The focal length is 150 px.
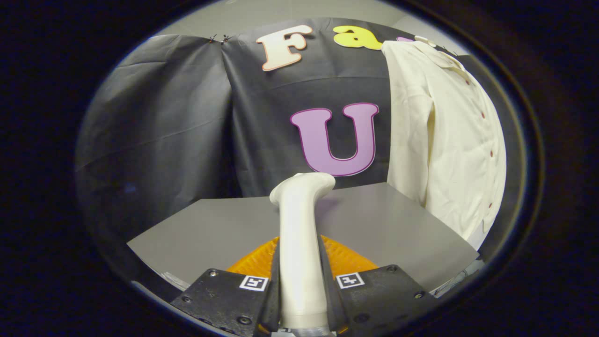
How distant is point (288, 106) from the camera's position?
0.503 metres

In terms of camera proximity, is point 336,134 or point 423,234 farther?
point 336,134

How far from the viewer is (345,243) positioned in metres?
0.153

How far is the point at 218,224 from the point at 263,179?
34.7cm

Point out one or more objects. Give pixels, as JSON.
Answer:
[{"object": "white garment steamer", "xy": [301, 224]}]

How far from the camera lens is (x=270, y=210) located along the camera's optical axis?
276 mm

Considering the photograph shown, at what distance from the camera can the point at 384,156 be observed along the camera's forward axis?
1.542 feet

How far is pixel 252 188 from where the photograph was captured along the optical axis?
1.800 ft

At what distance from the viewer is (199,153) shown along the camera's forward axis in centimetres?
38.7

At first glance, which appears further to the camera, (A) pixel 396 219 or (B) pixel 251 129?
(B) pixel 251 129

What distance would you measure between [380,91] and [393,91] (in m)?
0.300

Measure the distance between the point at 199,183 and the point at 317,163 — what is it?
0.409 m

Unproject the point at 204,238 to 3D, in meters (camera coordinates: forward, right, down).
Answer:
(0.181, -0.151, 0.111)

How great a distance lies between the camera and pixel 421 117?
0.513ft

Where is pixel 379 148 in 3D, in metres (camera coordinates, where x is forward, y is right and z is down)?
(0.468, 0.261, -0.102)

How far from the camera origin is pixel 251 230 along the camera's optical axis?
0.677ft

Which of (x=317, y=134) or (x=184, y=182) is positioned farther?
(x=317, y=134)

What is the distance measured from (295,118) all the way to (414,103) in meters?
0.421
